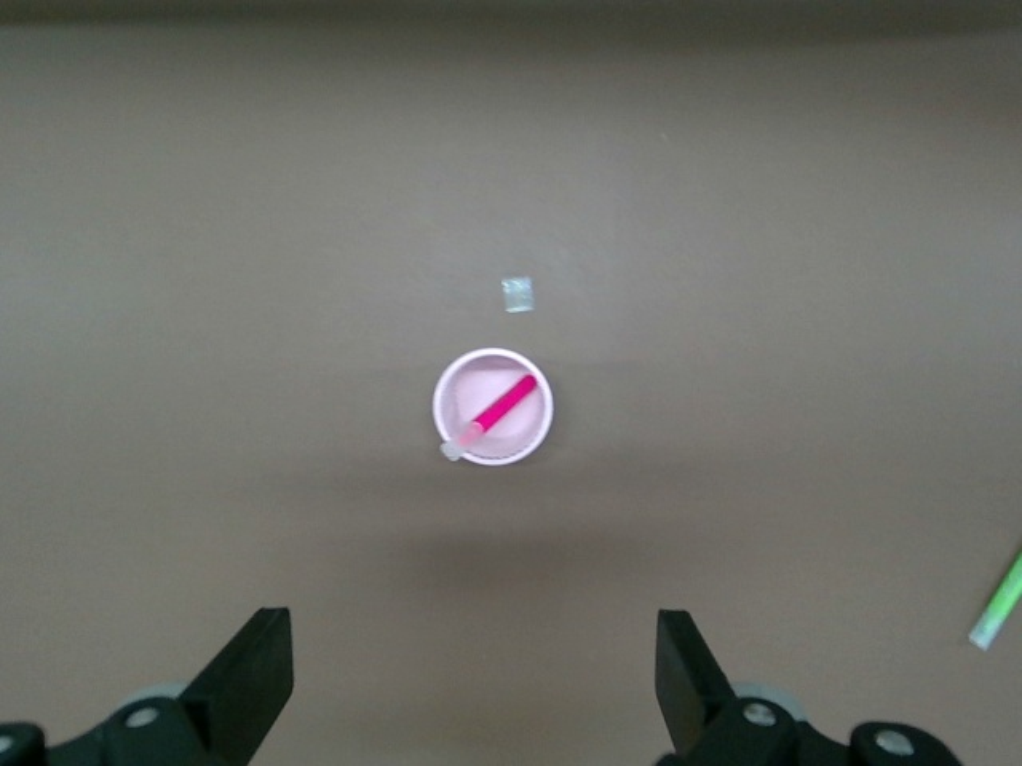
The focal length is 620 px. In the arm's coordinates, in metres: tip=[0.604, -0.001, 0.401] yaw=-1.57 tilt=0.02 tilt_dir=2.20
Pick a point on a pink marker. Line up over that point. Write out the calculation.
Pink marker: pixel (487, 418)
Going straight down, the gripper lands at: (510, 416)
Error right in the picture ≈ -0.017 m
Error up in the picture ≈ 0.006 m
Picture right, in the arm's axes = (cos(yaw), sin(yaw)) = (cos(-1.57), sin(-1.57)) = (0.001, -1.000)
Picture up, in the arm's axes = (-sin(yaw), cos(yaw)) = (1.000, 0.001)
Move = error right × picture right + error up × picture up = -0.017 × (0.001, -1.000) + 0.006 × (1.000, 0.001) = (0.006, 0.017) m
Target = tip + move = (0.604, -0.001) + (0.006, 0.017) = (0.610, 0.016) m
Distance to move = √(0.006² + 0.017²) = 0.018 m
Lined up to begin with (within 0.02 m)? 0.018 < 0.02, so yes
